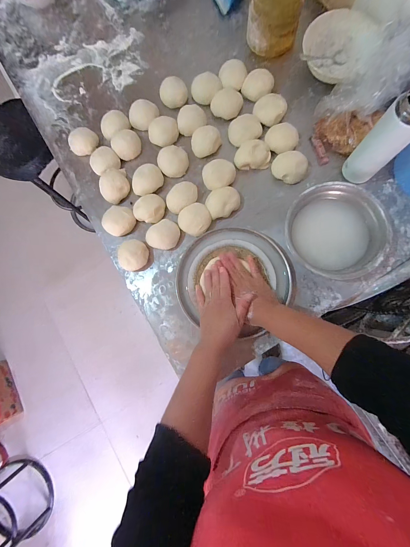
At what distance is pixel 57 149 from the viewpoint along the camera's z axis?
1.945 ft

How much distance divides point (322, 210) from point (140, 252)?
0.398m

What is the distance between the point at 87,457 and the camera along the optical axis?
1195mm

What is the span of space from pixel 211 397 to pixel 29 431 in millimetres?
1528

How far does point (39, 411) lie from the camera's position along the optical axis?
129.3cm

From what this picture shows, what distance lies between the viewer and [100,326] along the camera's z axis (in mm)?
1391

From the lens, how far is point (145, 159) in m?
0.564

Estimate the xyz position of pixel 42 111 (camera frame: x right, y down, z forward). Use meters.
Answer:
(-0.443, -0.442, 0.608)

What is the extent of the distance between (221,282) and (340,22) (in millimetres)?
667

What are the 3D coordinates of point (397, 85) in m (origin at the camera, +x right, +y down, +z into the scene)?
(0.365, -0.357, 0.425)

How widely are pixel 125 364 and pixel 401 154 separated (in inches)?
56.25

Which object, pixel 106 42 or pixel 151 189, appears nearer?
pixel 151 189

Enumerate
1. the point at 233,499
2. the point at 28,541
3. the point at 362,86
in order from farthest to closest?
the point at 28,541 → the point at 362,86 → the point at 233,499

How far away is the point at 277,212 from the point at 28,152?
3.119 feet

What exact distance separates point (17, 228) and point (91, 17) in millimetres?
1849

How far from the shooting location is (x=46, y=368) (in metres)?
1.378

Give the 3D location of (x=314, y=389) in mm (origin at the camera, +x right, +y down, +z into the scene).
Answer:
(250, 265, 510)

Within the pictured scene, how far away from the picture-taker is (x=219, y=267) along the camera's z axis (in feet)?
1.532

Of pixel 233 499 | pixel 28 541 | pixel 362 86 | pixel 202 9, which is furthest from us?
pixel 28 541

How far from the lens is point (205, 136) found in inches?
20.28

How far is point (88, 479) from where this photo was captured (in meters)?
1.200

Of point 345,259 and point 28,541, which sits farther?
point 28,541

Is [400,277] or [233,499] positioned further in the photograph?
[400,277]
